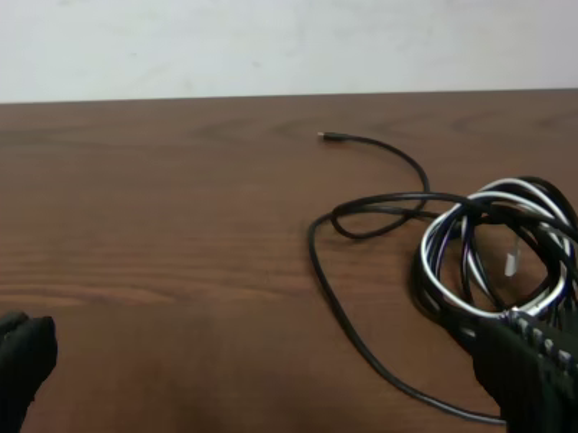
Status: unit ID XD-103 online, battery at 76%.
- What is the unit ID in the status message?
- The unit ID is XD-103.
- Which way should I jog the tool to line it up with the white coil near (479, 253), left or right?
- right
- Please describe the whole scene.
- A bundle of coiled black and white cables lies on the right side of a brown wooden surface, with one black cable looping out from it. The left side of the surface is mostly empty, and a pale wall is behind it. Dark gripper parts show at the lower left and lower right edges.
- what is distance of the white coil near (479, 253) to the camera
- about 14.0 inches
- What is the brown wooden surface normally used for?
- It looks like a tabletop, which is normally used for putting things on or working at.
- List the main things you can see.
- Black and white cables, a brown wooden surface, a pale wall, dark gripper parts
